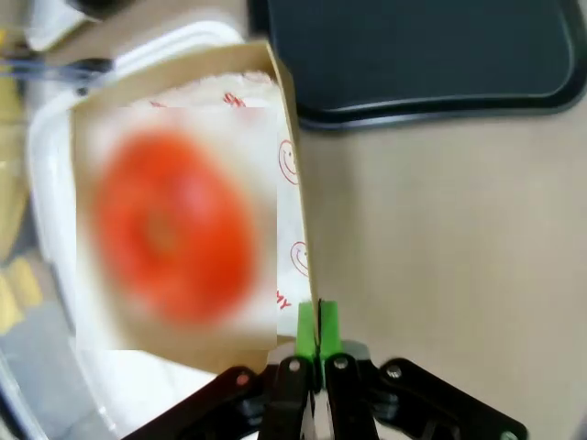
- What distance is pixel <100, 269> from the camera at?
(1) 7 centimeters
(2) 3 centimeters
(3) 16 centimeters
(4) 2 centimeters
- 3
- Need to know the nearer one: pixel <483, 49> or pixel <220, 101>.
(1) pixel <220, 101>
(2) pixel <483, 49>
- 1
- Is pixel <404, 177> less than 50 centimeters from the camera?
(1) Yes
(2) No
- 1
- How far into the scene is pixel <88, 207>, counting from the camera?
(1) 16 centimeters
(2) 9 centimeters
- 1
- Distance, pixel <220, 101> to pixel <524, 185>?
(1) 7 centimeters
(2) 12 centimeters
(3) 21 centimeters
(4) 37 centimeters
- 3
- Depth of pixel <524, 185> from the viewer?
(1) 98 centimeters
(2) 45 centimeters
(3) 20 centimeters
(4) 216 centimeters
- 3
